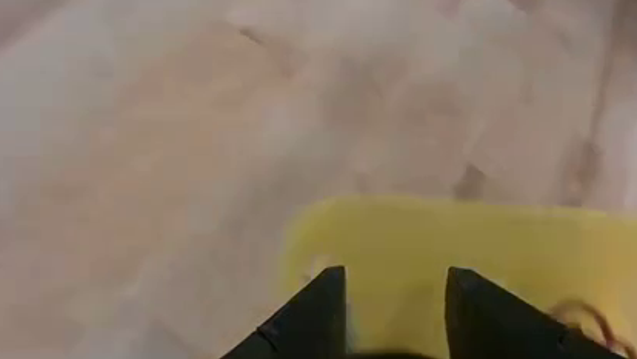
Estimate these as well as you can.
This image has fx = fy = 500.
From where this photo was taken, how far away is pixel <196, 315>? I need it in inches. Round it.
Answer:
The depth is 7 in.
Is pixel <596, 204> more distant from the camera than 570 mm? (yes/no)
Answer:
no
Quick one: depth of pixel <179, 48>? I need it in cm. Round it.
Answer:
22 cm.
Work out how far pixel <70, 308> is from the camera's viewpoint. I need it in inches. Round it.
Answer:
Pixel <70, 308> sits about 6 in away.
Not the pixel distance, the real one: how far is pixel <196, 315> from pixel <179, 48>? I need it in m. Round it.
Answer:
Somewhere around 0.11 m.
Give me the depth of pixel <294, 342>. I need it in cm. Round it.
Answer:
Looks like 7 cm.
